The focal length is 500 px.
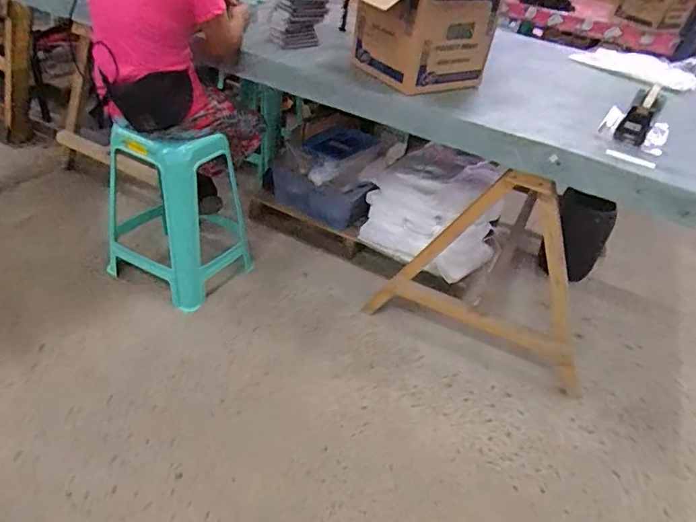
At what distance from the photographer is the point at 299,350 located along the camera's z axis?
1662 millimetres

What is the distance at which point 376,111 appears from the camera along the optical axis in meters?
1.37

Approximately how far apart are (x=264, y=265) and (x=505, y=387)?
997 millimetres

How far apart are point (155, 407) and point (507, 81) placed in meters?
1.41

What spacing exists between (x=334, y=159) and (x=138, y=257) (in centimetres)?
79.7

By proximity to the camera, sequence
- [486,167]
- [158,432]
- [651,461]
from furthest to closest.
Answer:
[486,167]
[651,461]
[158,432]

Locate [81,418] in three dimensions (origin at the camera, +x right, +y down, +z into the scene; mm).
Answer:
(-723, 426, 1356)

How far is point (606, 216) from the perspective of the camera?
1.96 m

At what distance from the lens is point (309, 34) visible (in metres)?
1.53

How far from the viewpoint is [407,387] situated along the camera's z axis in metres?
1.59

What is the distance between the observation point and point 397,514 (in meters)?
1.28

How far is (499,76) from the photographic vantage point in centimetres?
152.2

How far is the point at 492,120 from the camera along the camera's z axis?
1347 mm

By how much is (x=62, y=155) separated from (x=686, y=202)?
219.8 cm

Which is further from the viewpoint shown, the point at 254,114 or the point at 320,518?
the point at 254,114

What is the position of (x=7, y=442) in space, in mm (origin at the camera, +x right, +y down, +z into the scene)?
(-866, 463, 1273)

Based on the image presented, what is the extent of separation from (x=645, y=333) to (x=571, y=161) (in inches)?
44.86

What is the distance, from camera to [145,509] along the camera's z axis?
1208 mm

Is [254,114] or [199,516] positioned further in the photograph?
[254,114]

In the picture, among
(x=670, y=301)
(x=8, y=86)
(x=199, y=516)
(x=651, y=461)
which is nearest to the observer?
(x=199, y=516)

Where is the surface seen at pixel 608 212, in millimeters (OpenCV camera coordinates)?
(1021, -188, 1959)

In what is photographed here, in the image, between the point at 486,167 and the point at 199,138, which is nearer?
the point at 199,138

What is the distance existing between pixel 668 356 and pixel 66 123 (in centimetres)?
271.1
